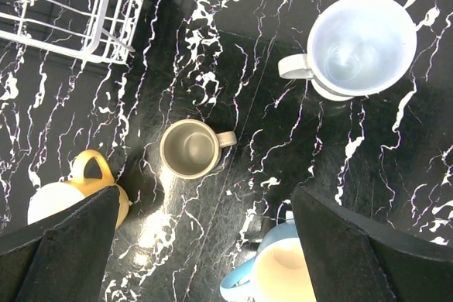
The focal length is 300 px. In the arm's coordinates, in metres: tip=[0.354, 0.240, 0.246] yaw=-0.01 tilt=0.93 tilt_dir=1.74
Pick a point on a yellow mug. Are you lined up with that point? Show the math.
Yellow mug: pixel (56, 197)
Spot straight below the gripper: (251, 176)
Error right in the picture ≈ -0.195 m
Error up in the picture ≈ -0.018 m
Picture right, in the arm's axes = (cos(yaw), sin(yaw)) = (cos(-0.01), sin(-0.01)) = (1.000, -0.010)
Picture up, in the arm's axes = (-sin(yaw), cos(yaw)) = (0.010, 1.000)
Move = error right * picture right + error up * picture up = -0.195 * (1.000, -0.010) + (-0.018) * (0.010, 1.000) = (-0.195, -0.016) m
New position = tip + move = (0.354, 0.240) + (-0.195, -0.016) = (0.159, 0.224) m
Distance to move = sqrt((-0.195)^2 + (-0.016)^2) = 0.196 m
Lined up (within 0.02 m)? 0.196 >= 0.02, so no
